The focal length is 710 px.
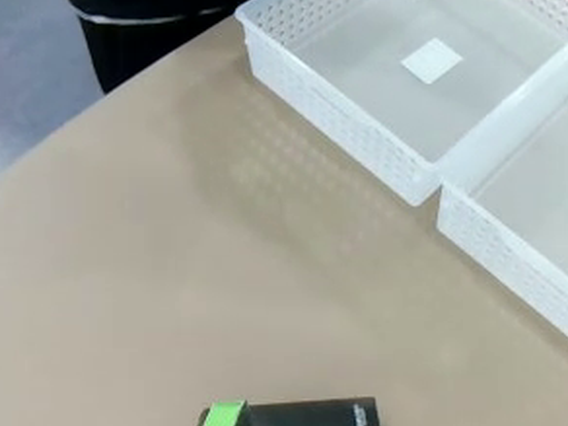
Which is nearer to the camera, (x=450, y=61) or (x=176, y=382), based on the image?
(x=176, y=382)

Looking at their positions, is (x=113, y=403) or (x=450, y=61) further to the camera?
(x=450, y=61)

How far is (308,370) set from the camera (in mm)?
485

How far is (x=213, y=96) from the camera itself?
60.5cm

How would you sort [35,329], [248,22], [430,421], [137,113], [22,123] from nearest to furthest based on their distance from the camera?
[430,421]
[35,329]
[248,22]
[137,113]
[22,123]

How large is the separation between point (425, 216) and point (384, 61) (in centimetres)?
16.4

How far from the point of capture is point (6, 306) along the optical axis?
50.6 centimetres

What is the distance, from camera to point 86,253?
530 millimetres

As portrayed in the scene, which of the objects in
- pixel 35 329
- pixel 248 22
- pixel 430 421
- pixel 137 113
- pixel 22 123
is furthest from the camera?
pixel 22 123

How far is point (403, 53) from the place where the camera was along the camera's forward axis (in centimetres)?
63.2

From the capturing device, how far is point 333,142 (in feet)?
1.908

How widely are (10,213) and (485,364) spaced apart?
0.386 m

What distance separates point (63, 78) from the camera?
181.5 centimetres

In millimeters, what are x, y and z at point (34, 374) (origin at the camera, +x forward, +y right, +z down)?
(481, -182, 114)

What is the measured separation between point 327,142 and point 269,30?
4.33 inches

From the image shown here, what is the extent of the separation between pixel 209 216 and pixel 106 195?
8.7 centimetres

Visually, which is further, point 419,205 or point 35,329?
point 419,205

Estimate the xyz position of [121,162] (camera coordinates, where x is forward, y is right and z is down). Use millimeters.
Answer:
(571, -134, -41)

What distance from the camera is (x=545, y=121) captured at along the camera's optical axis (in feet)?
1.956

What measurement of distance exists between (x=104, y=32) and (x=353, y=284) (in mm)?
432

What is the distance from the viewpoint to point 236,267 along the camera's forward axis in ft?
1.722

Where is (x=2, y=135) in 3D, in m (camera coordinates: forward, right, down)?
(1.734, -0.733, -0.196)

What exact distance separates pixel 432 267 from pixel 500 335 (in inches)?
2.88
